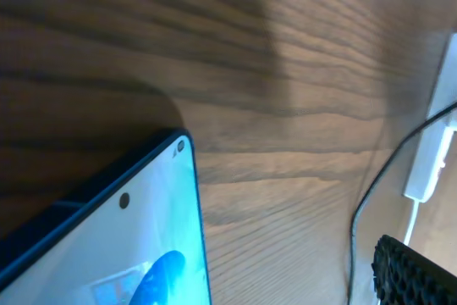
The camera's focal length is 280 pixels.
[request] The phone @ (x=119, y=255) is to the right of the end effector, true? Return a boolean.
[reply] false
